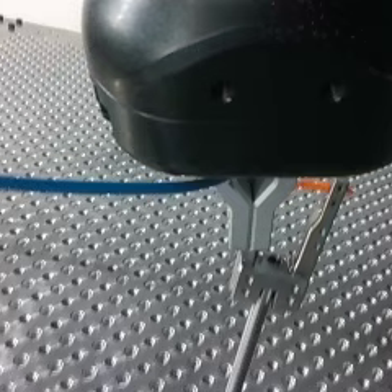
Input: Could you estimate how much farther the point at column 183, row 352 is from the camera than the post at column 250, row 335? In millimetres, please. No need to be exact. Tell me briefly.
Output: 85 mm behind.
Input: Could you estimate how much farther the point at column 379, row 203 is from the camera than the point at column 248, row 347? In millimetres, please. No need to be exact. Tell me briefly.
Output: 276 mm behind.
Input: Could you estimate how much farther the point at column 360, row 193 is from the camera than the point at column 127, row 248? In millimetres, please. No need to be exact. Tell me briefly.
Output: 132 mm behind.
